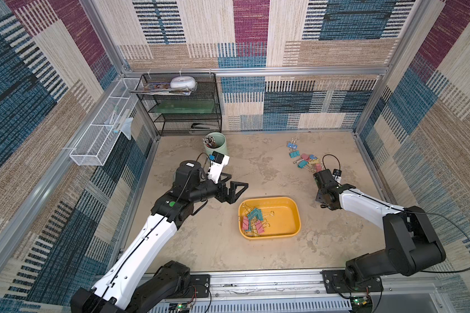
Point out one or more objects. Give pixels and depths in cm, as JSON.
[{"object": "yellow binder clip", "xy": [255, 232], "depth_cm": 84.7}, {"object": "yellow storage tray", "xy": [285, 222], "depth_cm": 89.1}, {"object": "mint green pen cup", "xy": [220, 147], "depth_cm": 96.3}, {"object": "pens in cup", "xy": [209, 141], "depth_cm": 95.4}]
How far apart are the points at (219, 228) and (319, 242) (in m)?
0.410
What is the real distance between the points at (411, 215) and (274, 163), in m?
0.661
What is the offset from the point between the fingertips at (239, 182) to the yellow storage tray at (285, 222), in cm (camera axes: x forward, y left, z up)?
16.7, -18.7, -19.3
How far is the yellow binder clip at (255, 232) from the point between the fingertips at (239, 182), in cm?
25.9
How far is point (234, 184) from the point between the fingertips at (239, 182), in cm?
10.1
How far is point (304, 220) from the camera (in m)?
0.905
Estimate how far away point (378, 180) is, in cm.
107.7
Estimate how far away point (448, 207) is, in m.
0.709
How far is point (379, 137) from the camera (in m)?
1.072
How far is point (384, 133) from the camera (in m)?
1.033
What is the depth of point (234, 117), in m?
1.188
